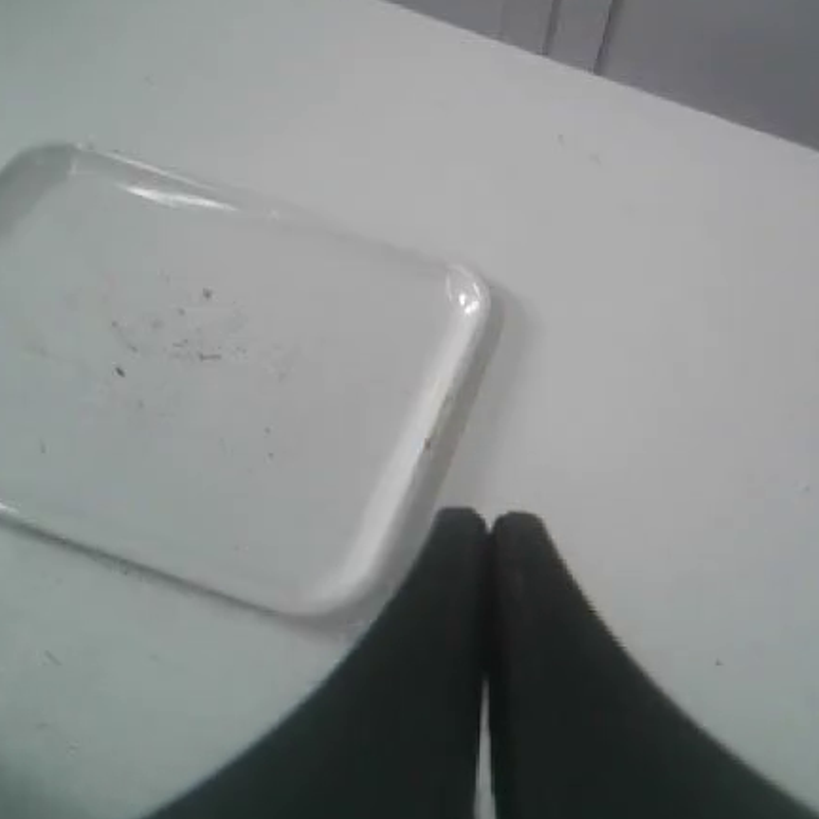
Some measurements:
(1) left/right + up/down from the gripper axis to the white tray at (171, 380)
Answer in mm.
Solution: 137 mm to the left and 92 mm down
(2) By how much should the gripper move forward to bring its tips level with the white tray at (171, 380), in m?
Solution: 0.283 m
